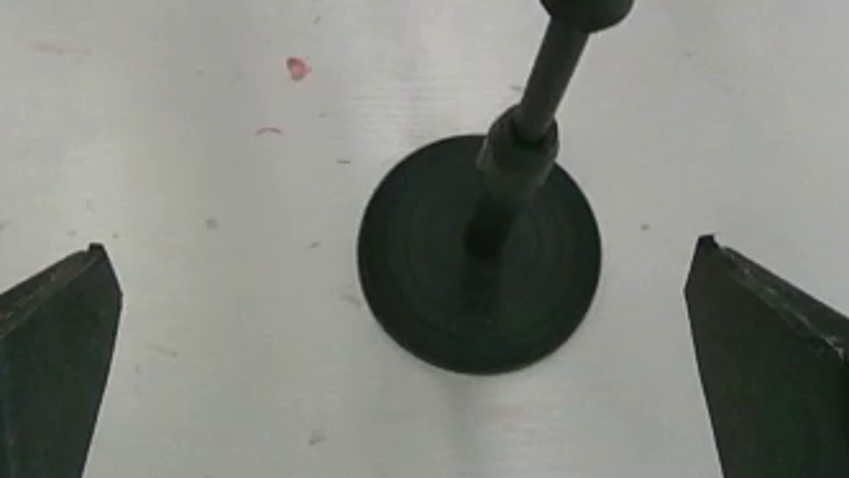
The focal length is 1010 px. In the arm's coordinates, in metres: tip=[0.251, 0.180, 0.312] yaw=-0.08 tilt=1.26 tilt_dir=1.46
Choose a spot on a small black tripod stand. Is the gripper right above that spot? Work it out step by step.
Small black tripod stand: at (476, 254)
Where the gripper would land: (367, 459)
Error right in the image ≈ 0.046 m
Error up in the image ≈ 0.085 m
Image right, in the arm's axes = (cos(yaw), sin(yaw)) = (cos(-0.08), sin(-0.08)) = (0.997, -0.080)
Image up, in the arm's axes = (-sin(yaw), cos(yaw)) = (0.080, 0.997)
Move = error right · image right + error up · image up = 0.046 · (0.997, -0.080) + 0.085 · (0.080, 0.997) = (0.053, 0.081) m
Goal = tip + move = (0.251, 0.180) + (0.053, 0.081) = (0.304, 0.261) m
Length of the move = √(0.053² + 0.081²) = 0.097 m
Lined up (within 0.02 m)? 0.097 ≥ 0.02, so no
